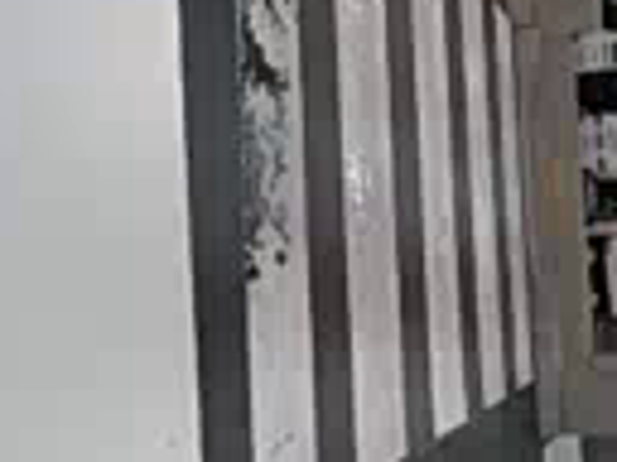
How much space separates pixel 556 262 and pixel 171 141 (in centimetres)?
671.7

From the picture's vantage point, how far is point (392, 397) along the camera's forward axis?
359.6cm

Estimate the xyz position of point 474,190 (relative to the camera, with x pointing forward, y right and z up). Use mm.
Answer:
(5112, 830, 203)

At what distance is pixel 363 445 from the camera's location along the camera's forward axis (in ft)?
10.722

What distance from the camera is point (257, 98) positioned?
2648 mm

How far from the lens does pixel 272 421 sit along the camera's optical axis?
2.615 metres

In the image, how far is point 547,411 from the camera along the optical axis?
6.543 meters

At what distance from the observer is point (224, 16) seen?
249.4cm

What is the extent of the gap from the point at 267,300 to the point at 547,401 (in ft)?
14.288

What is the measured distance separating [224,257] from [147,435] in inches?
72.87

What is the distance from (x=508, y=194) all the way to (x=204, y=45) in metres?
3.885

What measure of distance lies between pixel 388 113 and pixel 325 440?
128.5cm

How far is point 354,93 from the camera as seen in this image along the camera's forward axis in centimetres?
338.1

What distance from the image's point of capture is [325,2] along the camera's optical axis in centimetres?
320.1

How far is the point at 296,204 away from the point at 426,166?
1.481m

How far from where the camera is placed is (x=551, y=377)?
6.669 meters

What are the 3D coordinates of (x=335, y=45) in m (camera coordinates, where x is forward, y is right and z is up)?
(3.239, 0.091, 0.576)

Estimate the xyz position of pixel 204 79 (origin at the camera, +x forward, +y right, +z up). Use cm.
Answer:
(238.3, -22.3, 34.2)
